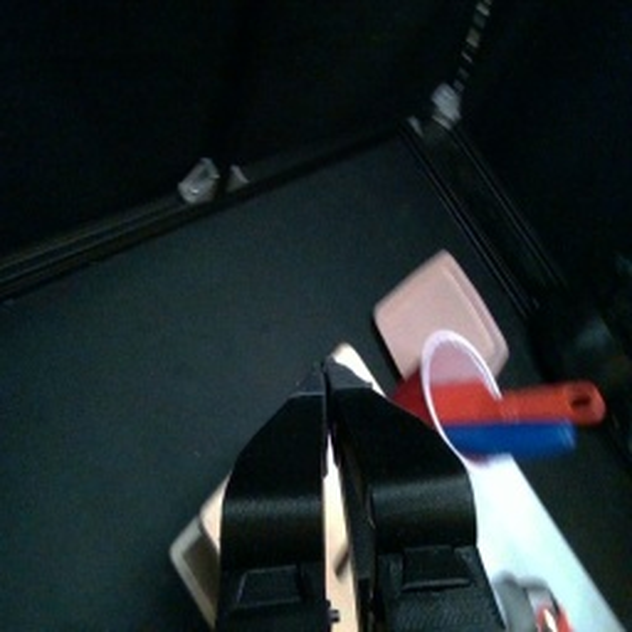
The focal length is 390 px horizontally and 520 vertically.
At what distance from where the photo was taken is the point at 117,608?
27.1cm

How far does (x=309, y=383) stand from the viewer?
0.124m

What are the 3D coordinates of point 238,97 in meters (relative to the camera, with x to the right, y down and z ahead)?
(-0.080, -0.167, 0.391)

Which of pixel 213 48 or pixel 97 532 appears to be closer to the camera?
pixel 97 532

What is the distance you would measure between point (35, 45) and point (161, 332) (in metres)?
0.183

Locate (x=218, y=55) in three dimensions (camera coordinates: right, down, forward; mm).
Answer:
(-90, -180, 352)

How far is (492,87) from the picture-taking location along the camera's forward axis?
26.30 inches

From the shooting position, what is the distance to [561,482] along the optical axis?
503 mm

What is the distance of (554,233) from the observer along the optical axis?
0.656 m

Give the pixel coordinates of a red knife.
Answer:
[551,408]

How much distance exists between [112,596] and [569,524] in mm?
513

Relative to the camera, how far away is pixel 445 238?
24.13 inches

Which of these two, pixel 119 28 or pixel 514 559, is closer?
pixel 119 28

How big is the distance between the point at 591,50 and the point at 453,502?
2.267 feet

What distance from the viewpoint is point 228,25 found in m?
0.340

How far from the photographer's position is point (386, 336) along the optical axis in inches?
17.89

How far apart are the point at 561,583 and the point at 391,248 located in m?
0.364
